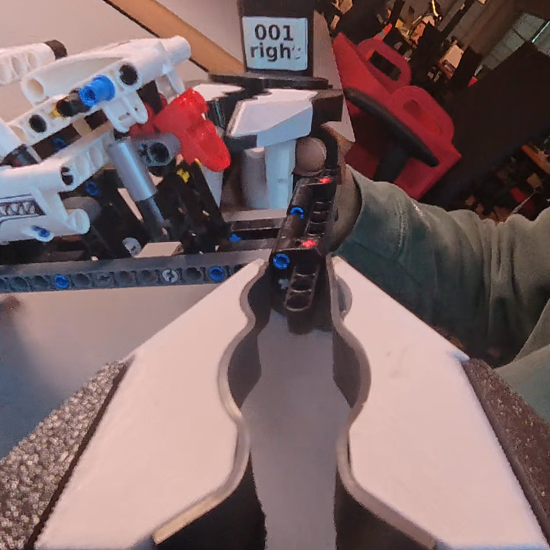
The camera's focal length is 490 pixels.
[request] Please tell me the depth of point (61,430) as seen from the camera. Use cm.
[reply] 8.1 cm.
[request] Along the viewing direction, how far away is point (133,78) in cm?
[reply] 14.8 cm.
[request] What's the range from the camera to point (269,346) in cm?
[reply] 31.9 cm.
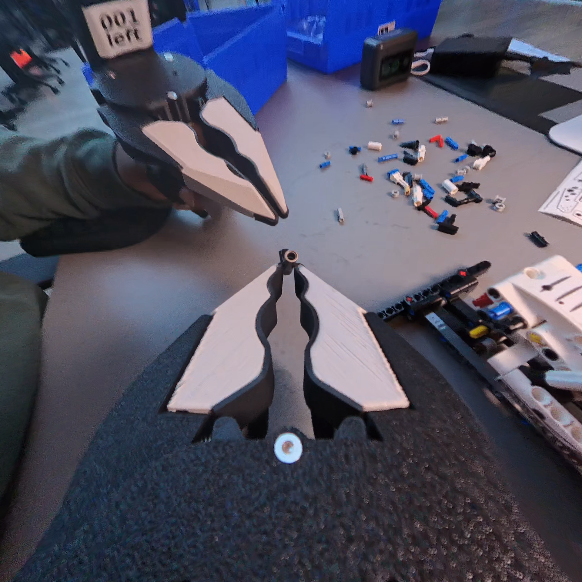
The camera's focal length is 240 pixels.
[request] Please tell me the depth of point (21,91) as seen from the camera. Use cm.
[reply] 308.3 cm.
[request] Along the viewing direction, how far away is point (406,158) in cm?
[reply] 28.8 cm.
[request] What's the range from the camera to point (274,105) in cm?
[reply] 43.6 cm.
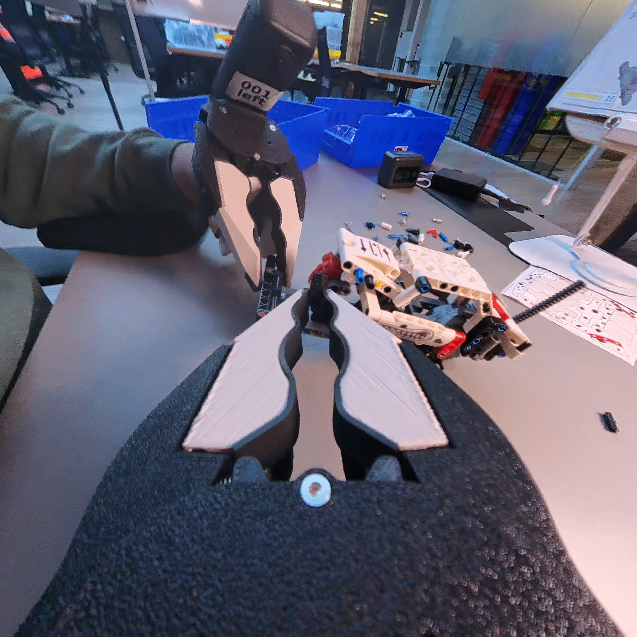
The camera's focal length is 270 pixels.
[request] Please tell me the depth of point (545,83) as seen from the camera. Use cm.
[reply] 336.9 cm.
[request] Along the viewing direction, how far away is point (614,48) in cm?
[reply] 31.7 cm.
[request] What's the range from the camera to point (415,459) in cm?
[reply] 6.1 cm.
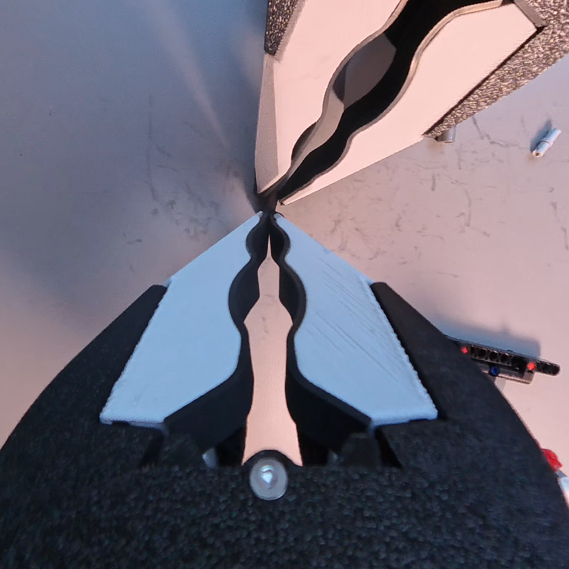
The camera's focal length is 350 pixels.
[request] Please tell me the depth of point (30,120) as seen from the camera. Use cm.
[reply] 13.1 cm.
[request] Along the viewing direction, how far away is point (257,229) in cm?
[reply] 12.1 cm.
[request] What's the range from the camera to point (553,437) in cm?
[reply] 25.6 cm.
